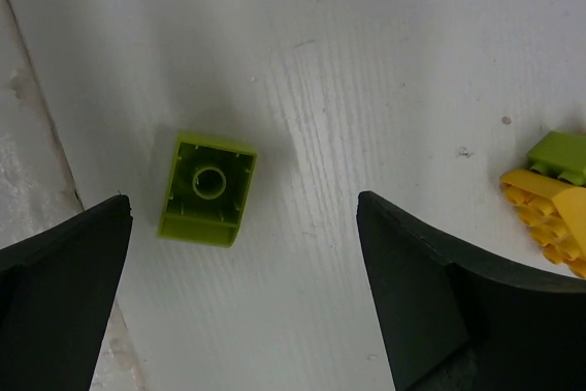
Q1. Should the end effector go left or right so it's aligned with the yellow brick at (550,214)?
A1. Right

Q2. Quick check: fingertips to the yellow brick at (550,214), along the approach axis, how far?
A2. 2 centimetres

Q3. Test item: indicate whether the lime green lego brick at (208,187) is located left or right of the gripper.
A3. Left

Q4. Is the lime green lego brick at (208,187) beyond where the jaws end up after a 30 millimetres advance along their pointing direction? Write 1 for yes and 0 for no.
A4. 0

